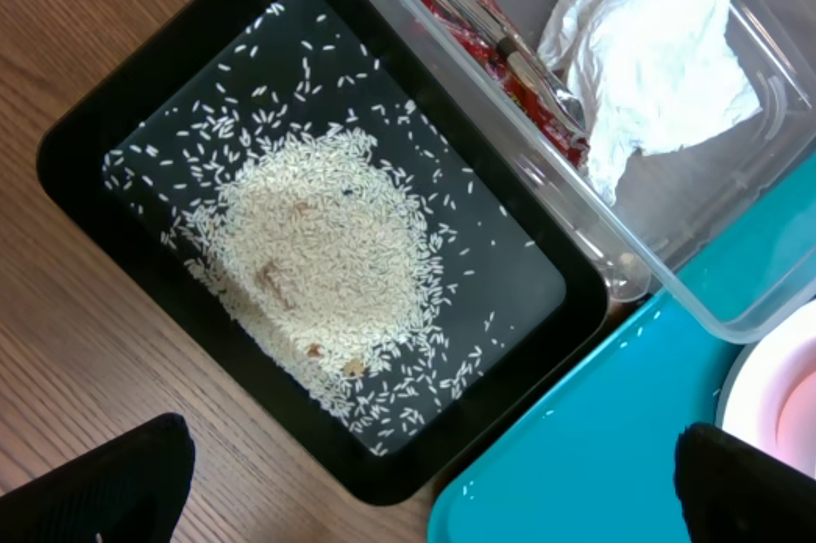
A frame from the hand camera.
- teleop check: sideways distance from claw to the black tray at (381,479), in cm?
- 3.4 centimetres left
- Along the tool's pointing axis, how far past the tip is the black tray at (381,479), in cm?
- 15.0 centimetres
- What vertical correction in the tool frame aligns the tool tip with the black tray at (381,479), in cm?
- 18.4 centimetres down
